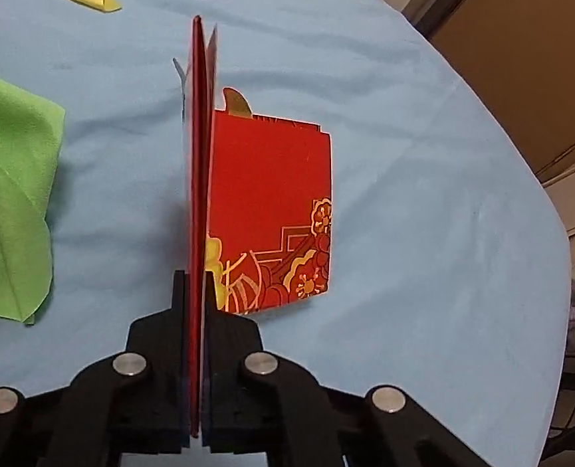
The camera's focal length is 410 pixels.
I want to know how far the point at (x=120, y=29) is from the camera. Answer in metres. 0.237
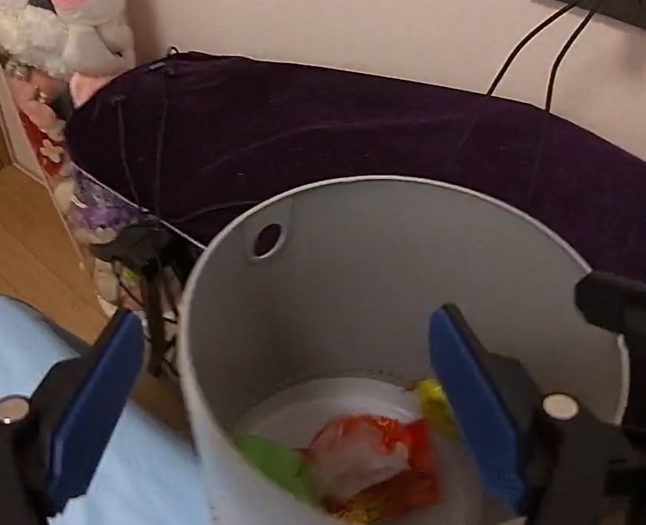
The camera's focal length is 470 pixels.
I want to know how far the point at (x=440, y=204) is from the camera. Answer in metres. 0.295
